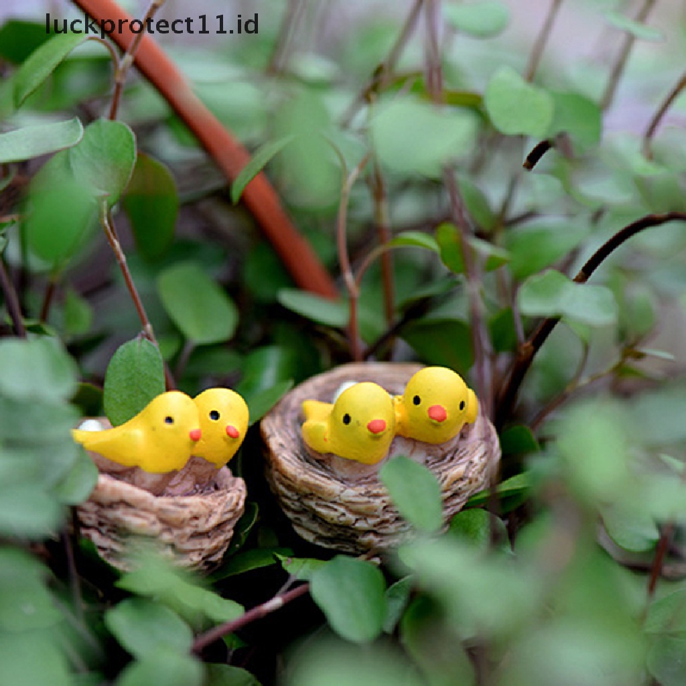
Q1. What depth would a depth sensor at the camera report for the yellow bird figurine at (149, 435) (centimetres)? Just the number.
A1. 14

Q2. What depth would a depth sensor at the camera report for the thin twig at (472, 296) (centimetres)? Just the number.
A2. 14

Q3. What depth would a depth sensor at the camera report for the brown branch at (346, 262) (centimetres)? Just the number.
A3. 17

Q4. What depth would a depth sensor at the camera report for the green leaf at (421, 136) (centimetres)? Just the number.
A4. 12

